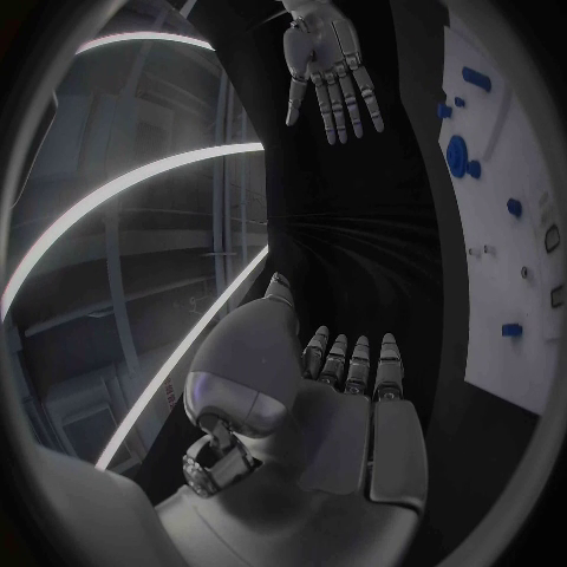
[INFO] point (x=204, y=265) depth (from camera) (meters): 2.20
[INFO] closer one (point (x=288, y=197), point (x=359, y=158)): point (x=359, y=158)
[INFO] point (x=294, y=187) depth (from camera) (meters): 1.22
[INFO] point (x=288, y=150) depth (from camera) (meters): 1.15
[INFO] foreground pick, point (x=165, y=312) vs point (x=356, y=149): point (x=356, y=149)
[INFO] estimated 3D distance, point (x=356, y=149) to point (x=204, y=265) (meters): 2.18
